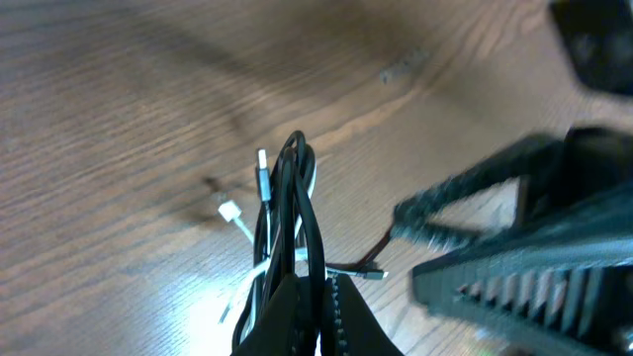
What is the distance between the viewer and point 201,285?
276 millimetres

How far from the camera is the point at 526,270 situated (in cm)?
9.4

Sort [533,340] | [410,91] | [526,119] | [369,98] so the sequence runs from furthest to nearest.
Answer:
[526,119]
[410,91]
[369,98]
[533,340]

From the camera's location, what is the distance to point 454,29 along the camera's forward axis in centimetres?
41.1

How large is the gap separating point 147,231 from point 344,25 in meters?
0.28

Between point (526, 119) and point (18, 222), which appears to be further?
point (526, 119)

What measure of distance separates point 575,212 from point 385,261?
10.65 inches

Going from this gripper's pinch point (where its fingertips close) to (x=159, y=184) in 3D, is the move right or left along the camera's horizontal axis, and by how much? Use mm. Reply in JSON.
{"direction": "left", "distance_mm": 131}

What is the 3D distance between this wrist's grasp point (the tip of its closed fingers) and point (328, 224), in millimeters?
232

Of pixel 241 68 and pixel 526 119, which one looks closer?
pixel 241 68

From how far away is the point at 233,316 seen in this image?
11.25 inches

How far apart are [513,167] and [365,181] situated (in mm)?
211

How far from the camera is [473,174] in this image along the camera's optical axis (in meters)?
0.14

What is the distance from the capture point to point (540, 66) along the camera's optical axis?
48.1 centimetres

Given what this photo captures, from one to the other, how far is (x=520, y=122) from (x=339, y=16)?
0.30 m

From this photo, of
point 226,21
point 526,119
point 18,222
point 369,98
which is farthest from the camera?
point 526,119

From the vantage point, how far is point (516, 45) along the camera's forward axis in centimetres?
46.0

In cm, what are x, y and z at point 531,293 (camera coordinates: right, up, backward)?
(6.9, -3.7, -10.3)

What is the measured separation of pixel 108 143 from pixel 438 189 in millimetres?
246

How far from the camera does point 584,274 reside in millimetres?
96

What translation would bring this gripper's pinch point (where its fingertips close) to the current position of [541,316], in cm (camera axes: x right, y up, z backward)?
(7.4, -1.2, -0.9)

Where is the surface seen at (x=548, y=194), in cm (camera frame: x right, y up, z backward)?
(10.2, -0.7, -14.1)

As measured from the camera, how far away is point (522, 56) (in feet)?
1.52

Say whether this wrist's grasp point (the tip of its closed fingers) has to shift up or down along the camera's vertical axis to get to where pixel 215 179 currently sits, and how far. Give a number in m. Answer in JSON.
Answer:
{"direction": "up", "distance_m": 0.033}

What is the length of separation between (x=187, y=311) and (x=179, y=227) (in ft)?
0.23

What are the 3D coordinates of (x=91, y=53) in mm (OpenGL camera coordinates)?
(-178, 98, -249)

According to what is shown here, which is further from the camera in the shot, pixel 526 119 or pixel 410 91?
pixel 526 119
